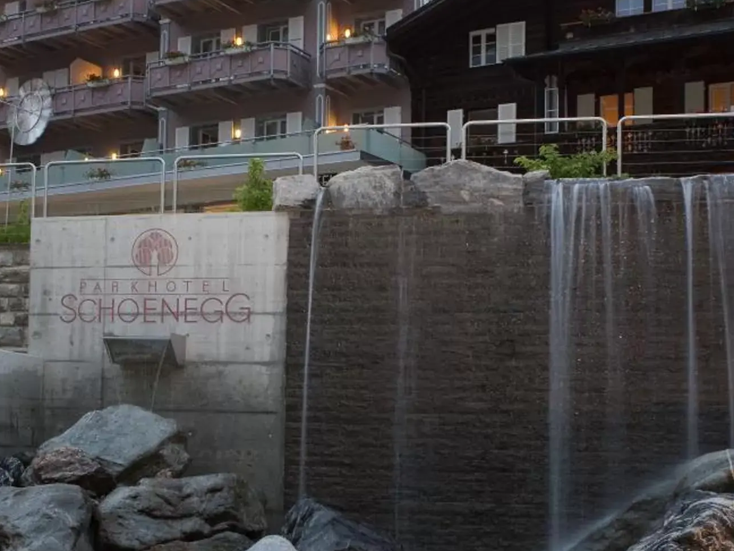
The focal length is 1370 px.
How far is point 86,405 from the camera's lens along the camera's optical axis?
17365mm

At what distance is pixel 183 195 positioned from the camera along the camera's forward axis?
28.7 meters

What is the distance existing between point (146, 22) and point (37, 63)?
5.55 metres

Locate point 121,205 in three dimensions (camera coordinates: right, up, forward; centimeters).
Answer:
(-554, 158, 3066)

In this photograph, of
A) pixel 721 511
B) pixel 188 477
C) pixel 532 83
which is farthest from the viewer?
pixel 532 83

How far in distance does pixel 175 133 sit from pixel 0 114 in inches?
295

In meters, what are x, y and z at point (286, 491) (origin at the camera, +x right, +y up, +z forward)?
(-0.98, -2.61, 16.51)

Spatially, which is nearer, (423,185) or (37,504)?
(37,504)

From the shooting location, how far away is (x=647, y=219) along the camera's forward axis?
16.1 meters

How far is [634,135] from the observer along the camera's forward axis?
2463 centimetres

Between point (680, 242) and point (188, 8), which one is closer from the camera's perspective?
point (680, 242)

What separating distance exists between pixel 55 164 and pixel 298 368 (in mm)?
9351

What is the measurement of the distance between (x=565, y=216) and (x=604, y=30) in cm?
1822

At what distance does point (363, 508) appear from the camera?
1629cm

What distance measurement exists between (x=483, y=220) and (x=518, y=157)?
14.8ft

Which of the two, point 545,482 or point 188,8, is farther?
point 188,8

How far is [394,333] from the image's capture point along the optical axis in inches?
652

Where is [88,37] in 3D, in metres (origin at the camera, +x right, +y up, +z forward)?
(-9.22, 7.85, 44.81)

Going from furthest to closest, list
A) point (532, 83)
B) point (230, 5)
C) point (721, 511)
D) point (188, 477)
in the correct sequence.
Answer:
point (230, 5)
point (532, 83)
point (188, 477)
point (721, 511)

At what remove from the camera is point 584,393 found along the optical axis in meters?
15.9

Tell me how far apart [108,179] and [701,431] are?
1737cm

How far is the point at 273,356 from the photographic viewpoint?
1680cm

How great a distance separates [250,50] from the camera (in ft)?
129
